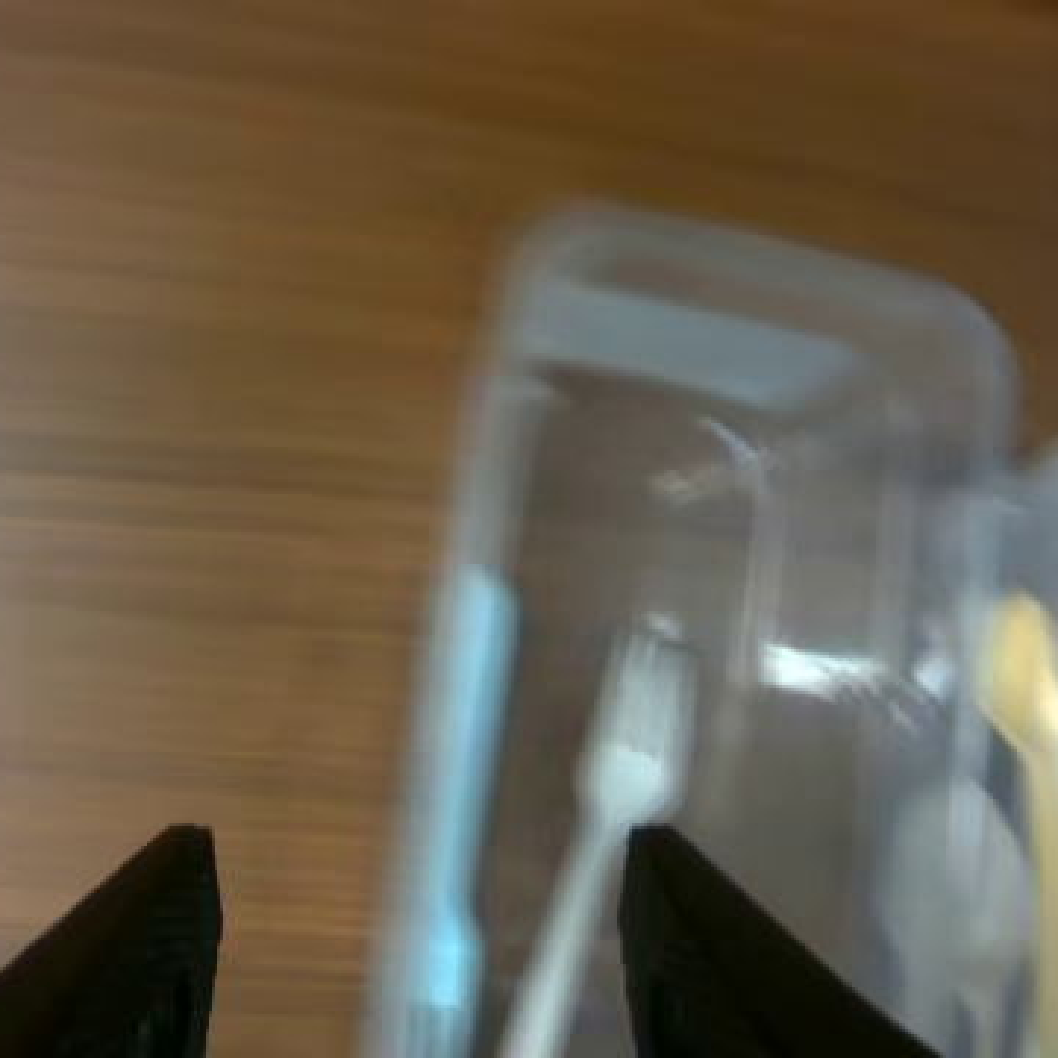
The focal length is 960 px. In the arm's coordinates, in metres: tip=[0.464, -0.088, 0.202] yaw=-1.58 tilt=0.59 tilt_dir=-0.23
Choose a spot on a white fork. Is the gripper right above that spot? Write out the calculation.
White fork: at (636, 759)
Going straight down, the gripper lands at: (330, 714)
Error right in the image ≈ 0.101 m
Error up in the image ≈ -0.015 m
Image right, in the arm's axes = (cos(yaw), sin(yaw)) = (cos(-1.58), sin(-1.58)) = (-0.009, -1.000)
Image up, in the arm's axes = (-sin(yaw), cos(yaw)) = (1.000, -0.009)
Move = error right · image right + error up · image up = 0.101 · (-0.009, -1.000) + (-0.015) · (1.000, -0.009) = (-0.016, -0.101) m
Goal = tip + move = (0.464, -0.088) + (-0.016, -0.101) = (0.448, -0.189) m
Length of the move = √((-0.016)² + (-0.101)²) = 0.102 m
Lined up (within 0.02 m)? 0.102 ≥ 0.02, so no
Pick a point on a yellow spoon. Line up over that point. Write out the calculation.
Yellow spoon: at (1027, 695)
Going straight down, the gripper lands at: (330, 714)
Error right in the image ≈ 0.248 m
Error up in the image ≈ 0.006 m
Image right, in the arm's axes = (cos(yaw), sin(yaw)) = (cos(-1.58), sin(-1.58)) = (-0.009, -1.000)
Image up, in the arm's axes = (-sin(yaw), cos(yaw)) = (1.000, -0.009)
Move = error right · image right + error up · image up = 0.248 · (-0.009, -1.000) + 0.006 · (1.000, -0.009) = (0.004, -0.248) m
Goal = tip + move = (0.464, -0.088) + (0.004, -0.248) = (0.468, -0.336) m
Length of the move = √(0.004² + (-0.248)²) = 0.248 m
Lined up before the move (within 0.02 m)? 0.248 ≥ 0.02, so no
